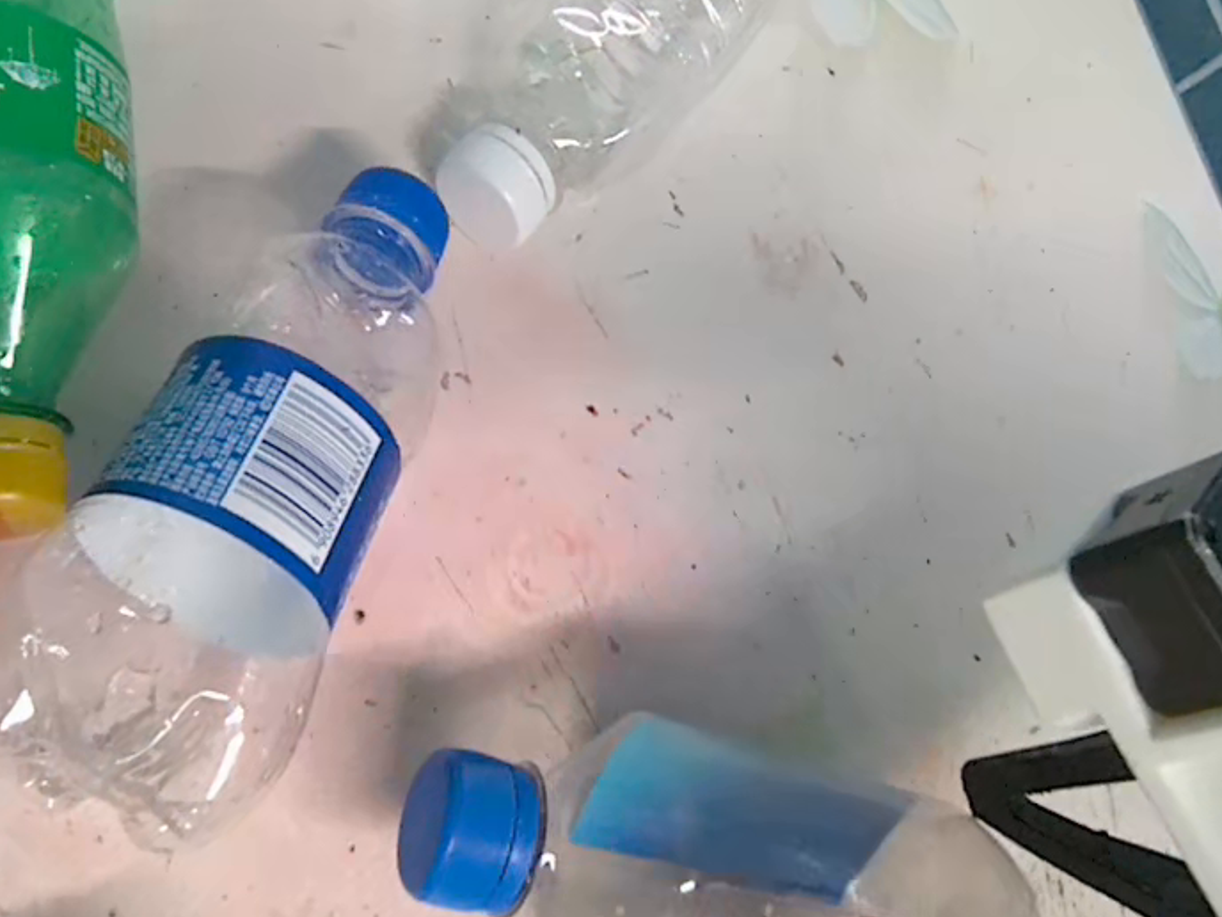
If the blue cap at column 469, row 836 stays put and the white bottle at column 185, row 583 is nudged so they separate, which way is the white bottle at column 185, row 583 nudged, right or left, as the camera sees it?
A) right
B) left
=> B
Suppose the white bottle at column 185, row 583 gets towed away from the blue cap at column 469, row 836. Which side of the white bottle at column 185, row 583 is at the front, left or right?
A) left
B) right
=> A
